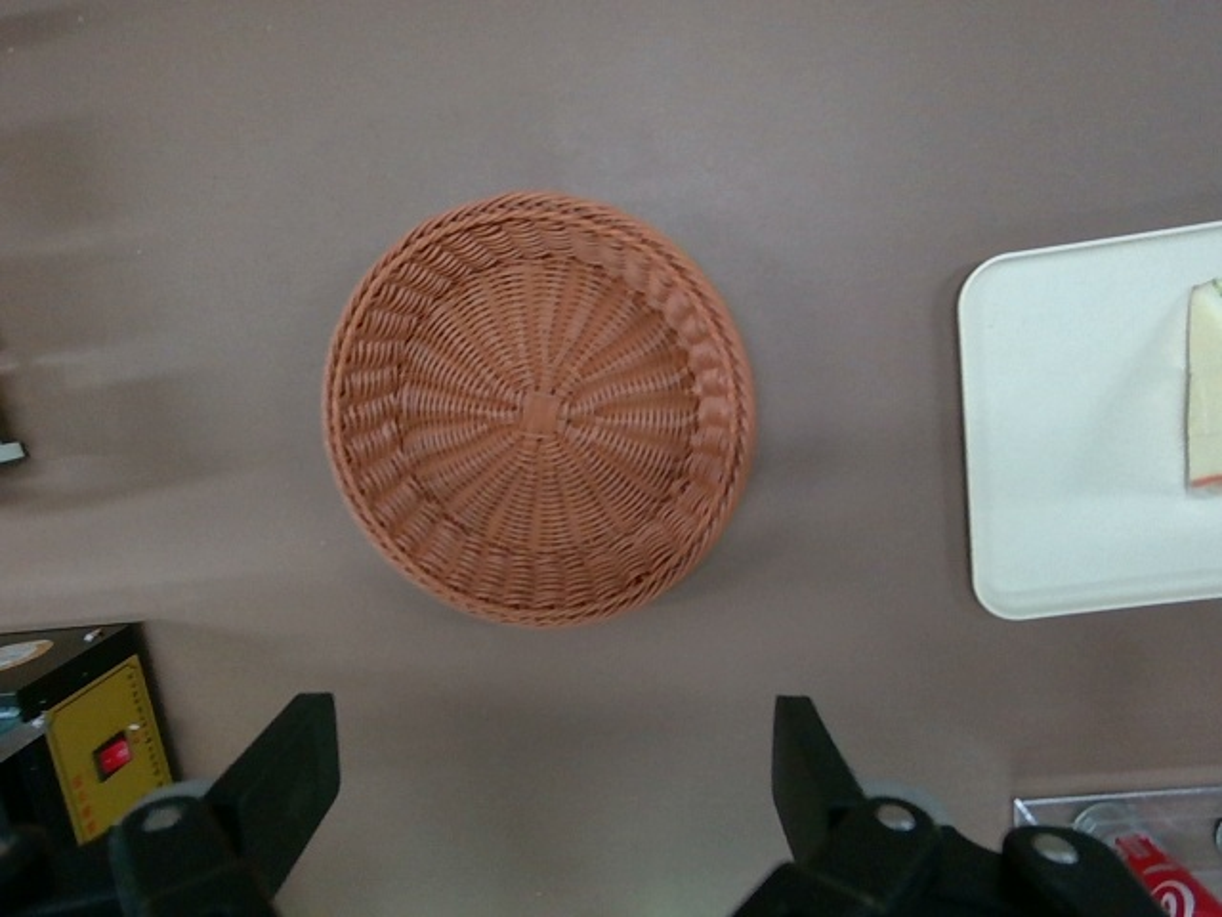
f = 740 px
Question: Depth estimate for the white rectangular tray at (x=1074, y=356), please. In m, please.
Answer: 0.516 m

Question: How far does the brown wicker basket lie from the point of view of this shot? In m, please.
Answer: 0.538 m

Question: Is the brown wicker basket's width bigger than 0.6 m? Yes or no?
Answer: no

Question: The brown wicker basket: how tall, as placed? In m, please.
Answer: 0.059 m

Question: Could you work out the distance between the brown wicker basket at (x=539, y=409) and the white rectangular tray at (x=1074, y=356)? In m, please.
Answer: 0.379 m

